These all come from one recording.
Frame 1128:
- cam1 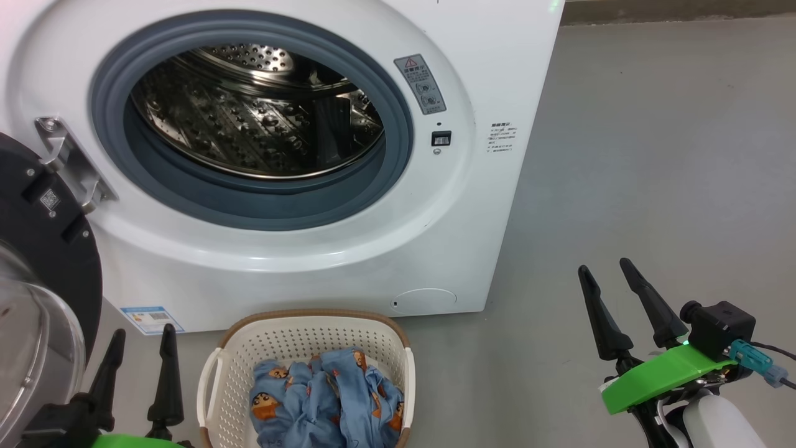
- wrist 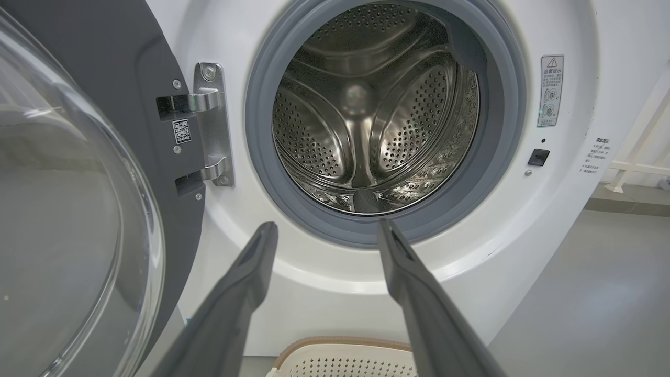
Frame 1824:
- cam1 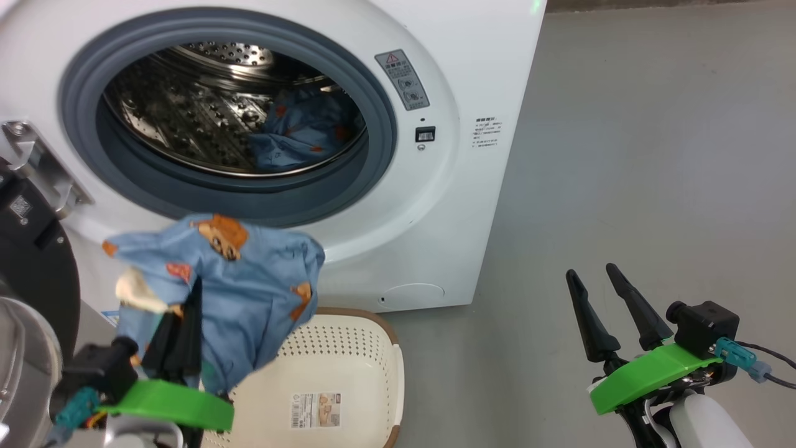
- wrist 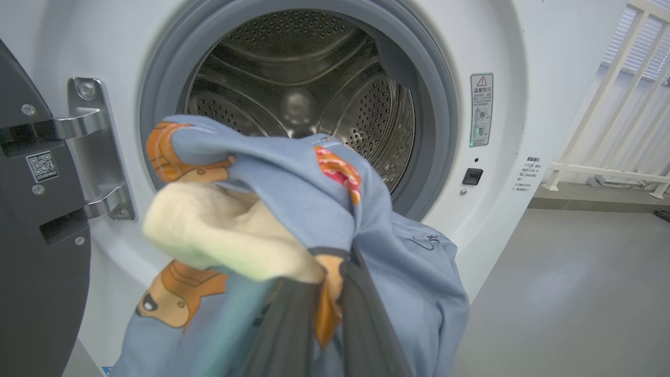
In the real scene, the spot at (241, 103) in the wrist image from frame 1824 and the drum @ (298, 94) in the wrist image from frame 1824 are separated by 12.1cm, point to point.
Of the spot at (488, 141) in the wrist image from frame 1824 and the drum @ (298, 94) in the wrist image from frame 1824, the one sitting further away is the drum @ (298, 94) in the wrist image from frame 1824.
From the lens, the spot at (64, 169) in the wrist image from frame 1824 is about 18.9cm away.
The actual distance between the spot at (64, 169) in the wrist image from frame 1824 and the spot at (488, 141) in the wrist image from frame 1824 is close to 40.4cm.
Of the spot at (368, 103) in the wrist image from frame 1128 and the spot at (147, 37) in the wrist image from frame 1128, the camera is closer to the spot at (147, 37) in the wrist image from frame 1128.
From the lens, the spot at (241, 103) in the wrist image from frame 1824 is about 53.5cm away.
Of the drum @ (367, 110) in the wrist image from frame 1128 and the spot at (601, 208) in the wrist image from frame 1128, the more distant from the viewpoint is the spot at (601, 208) in the wrist image from frame 1128.
